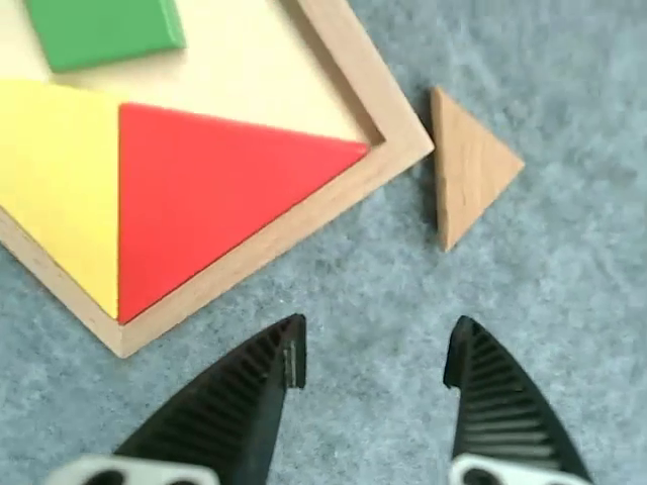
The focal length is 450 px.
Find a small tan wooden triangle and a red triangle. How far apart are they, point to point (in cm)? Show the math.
Small tan wooden triangle: at (477, 166), depth: about 13.0 cm
Red triangle: at (205, 181), depth: about 13.0 cm
Difference in the image plane: about 7.8 cm
Depth difference = 13.0 - 13.0 = 0.0 cm
Distance = sqrt(difference in the image plane^2 + depth difference^2) = sqrt(7.8^2 + 0.0^2) = 7.8 cm
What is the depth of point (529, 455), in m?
0.079
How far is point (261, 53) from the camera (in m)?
0.124
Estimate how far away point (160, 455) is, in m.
0.077
